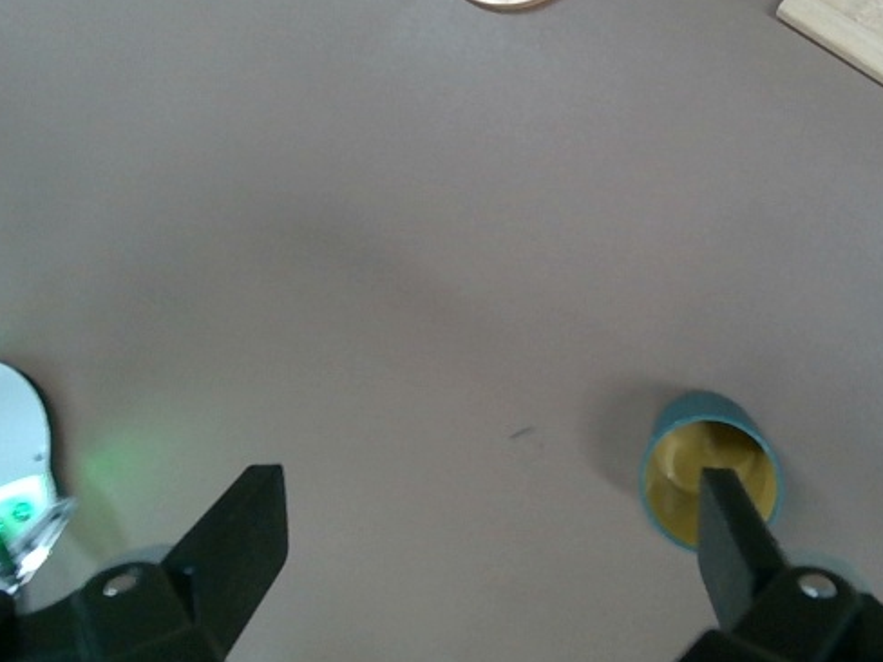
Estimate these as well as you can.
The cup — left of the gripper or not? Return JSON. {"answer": false}
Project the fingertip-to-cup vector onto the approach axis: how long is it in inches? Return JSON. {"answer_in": 12.8}
